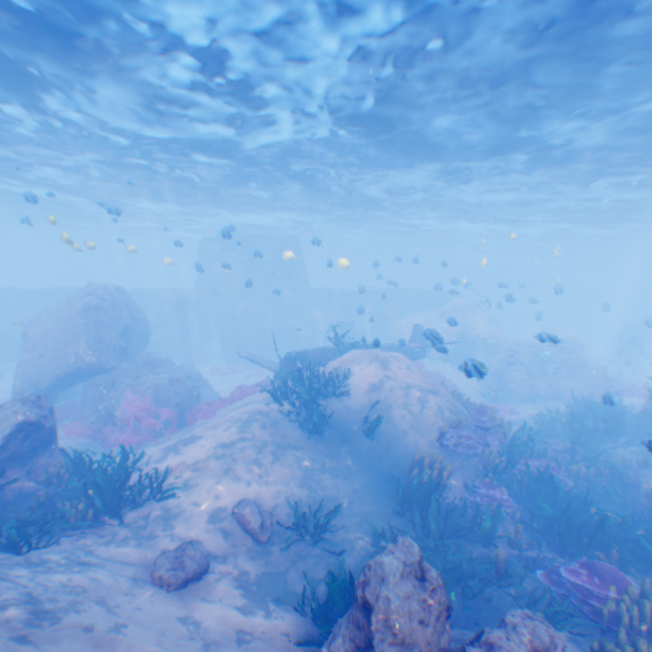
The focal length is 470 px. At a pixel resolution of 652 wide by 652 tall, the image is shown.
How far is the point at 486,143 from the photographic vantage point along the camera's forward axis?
71.3 feet

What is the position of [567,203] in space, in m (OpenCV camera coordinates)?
(16.68, -8.44, 34.08)

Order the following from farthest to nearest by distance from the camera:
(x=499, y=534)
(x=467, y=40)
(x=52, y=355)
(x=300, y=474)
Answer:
(x=52, y=355)
(x=467, y=40)
(x=300, y=474)
(x=499, y=534)

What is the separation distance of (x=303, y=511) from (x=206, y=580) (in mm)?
2907

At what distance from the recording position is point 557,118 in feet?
61.4

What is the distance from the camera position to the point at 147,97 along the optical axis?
17.3 m

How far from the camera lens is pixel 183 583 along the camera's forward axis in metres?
8.24

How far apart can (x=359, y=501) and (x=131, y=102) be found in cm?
1639

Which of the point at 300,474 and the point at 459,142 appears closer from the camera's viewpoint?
the point at 300,474

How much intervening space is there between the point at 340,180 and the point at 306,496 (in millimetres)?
21826

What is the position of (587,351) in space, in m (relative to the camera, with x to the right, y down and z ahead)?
(18.77, 1.88, 35.17)

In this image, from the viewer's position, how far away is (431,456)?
13.0m

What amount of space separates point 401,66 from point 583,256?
64.3 meters

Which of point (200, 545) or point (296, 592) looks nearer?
point (296, 592)

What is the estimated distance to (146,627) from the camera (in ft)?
21.6

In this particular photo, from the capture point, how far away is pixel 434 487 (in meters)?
11.4

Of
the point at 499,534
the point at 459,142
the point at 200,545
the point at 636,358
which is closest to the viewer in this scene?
the point at 200,545

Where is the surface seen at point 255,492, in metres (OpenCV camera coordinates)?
(-1.70, 3.96, 11.00)

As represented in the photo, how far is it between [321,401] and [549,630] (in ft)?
30.3

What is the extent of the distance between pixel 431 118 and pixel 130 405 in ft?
52.1

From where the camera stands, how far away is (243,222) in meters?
46.6

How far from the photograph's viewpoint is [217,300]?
39.1m

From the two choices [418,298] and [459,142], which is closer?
[459,142]
